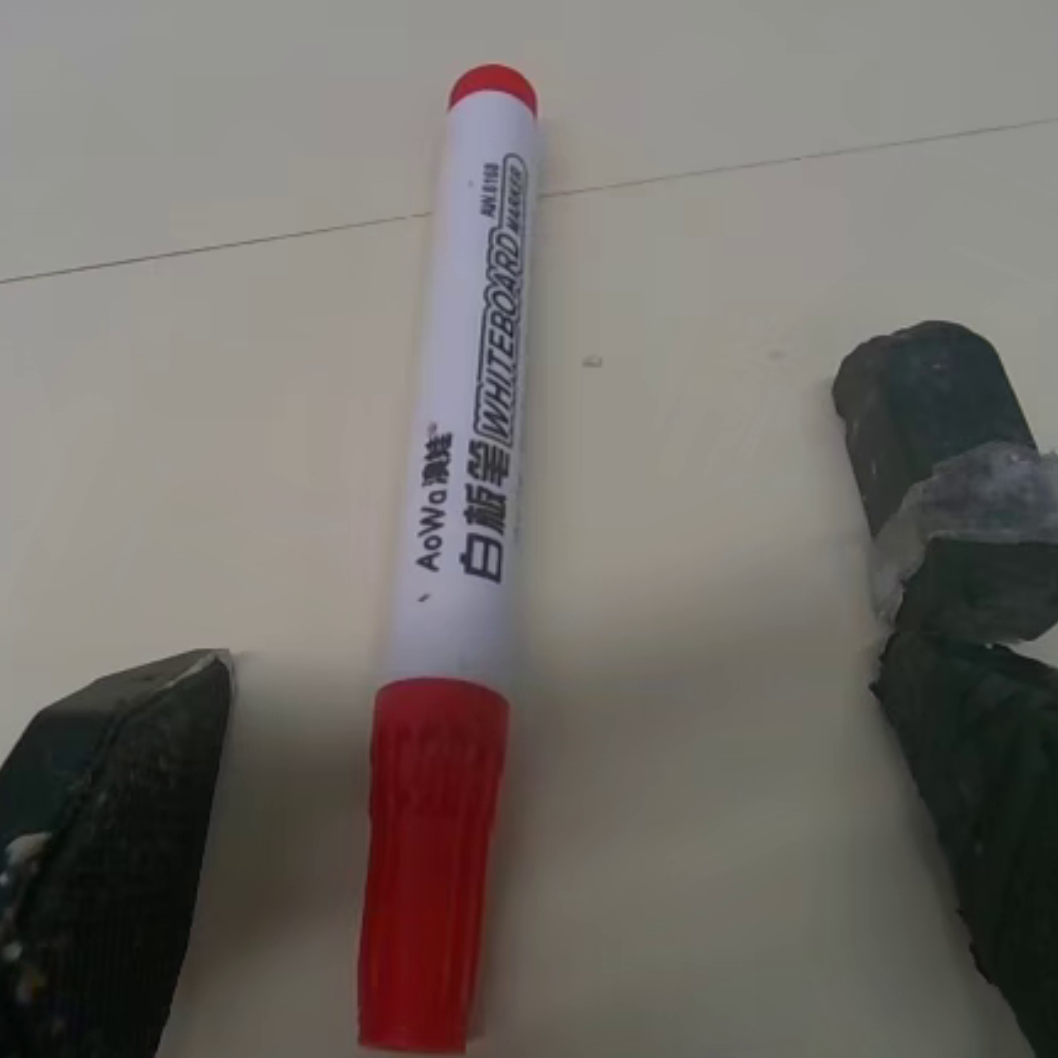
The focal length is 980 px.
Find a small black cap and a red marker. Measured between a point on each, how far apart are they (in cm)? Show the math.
Small black cap: pixel (960, 479), depth: about 9.5 cm
Red marker: pixel (452, 556), depth: about 10.0 cm
Gap across the image: about 5.1 cm
Depth gap = 10.0 - 9.5 = 0.5 cm
Distance = sqrt(gap across the image^2 + depth gap^2) = sqrt(5.1^2 + 0.5^2) = 5.1 cm
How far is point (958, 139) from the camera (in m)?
0.152
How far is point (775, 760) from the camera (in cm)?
10.0
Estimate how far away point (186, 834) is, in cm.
8.2
